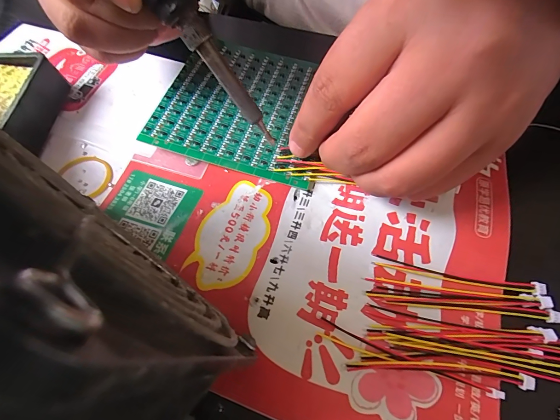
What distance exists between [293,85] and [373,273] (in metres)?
0.126

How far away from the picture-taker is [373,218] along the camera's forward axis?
0.155 metres

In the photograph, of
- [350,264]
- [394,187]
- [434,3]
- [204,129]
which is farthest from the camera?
[204,129]

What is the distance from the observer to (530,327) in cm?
13.2

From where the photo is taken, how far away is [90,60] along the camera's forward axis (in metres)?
0.220

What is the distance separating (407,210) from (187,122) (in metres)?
0.131

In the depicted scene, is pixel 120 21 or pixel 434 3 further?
pixel 120 21

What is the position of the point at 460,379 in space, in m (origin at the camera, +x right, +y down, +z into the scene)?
(0.072, 0.068, 0.124)

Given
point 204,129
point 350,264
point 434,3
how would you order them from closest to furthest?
point 434,3
point 350,264
point 204,129

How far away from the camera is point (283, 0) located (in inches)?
10.85

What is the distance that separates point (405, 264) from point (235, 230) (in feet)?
0.272

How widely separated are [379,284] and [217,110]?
5.24 inches

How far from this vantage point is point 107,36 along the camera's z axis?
5.61 inches

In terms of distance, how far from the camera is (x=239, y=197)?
0.537 feet

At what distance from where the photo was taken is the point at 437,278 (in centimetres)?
14.2

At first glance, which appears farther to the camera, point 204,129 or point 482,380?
point 204,129

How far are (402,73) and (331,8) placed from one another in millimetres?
199

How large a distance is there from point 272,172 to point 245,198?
2.1 cm

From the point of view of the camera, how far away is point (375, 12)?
4.26 inches

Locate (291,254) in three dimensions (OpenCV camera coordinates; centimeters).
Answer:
(0.6, 2.2, 15.0)

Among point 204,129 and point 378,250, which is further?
point 204,129

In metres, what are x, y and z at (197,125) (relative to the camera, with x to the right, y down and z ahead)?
(-0.048, -0.050, 0.181)

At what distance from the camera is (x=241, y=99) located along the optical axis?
152 mm
